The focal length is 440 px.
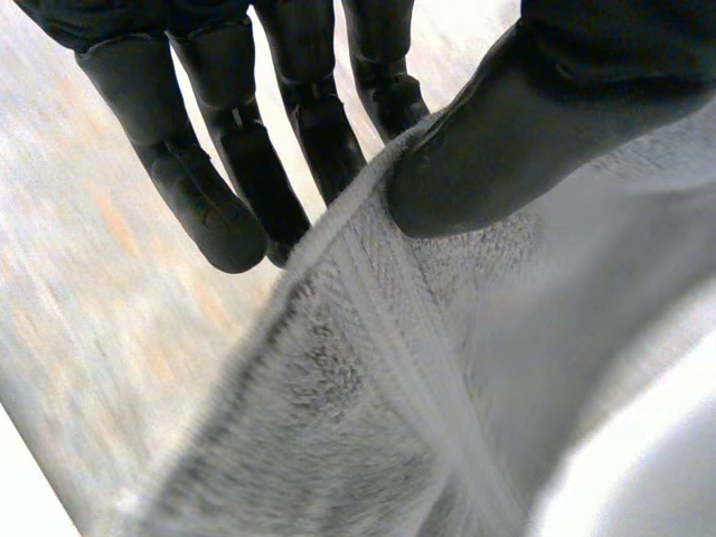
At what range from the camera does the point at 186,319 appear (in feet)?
1.824

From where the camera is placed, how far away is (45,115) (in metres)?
0.575

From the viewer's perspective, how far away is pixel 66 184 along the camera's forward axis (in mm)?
567

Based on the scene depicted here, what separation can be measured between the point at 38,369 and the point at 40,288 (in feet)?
0.332

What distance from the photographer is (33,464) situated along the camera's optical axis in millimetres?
517

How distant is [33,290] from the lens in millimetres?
546

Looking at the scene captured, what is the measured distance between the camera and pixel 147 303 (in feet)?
1.821

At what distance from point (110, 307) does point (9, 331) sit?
122 millimetres

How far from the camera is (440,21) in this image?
2.133 ft

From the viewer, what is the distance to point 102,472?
52.3 centimetres

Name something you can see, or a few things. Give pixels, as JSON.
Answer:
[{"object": "towel", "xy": [369, 392]}]

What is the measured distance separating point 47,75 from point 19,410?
434 mm

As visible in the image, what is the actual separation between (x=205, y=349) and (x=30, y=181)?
0.316 metres

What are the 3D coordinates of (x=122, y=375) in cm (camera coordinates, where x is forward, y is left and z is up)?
(54.1, 29.3, -12.8)

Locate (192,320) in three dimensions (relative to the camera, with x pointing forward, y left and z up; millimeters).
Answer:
(556, 211, -61)
